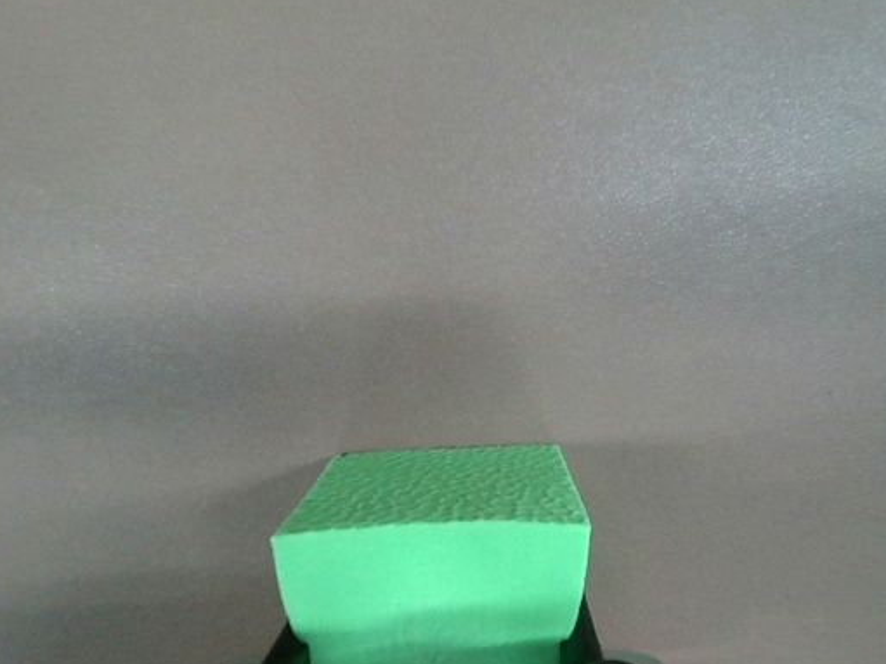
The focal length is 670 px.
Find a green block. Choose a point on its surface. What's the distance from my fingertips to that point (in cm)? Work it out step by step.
Where the fingertips would meet: pixel (443, 616), depth ≈ 16.4 cm
Green block: pixel (432, 567), depth ≈ 12.4 cm
Forward = object depth - fingertip depth = 12.4 - 16.4 = -4.0 cm
Right of the fingertips ≈ 0.1 cm
Down from the fingertips ≈ -2.4 cm
Distance = sqrt(forward^2 + right^2 + down^2) = sqrt((-4.0)^2 + 0.1^2 + (-2.4)^2) = 4.7 cm
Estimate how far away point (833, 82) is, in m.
0.168
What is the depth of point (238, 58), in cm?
16.7
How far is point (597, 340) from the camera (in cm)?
17.8
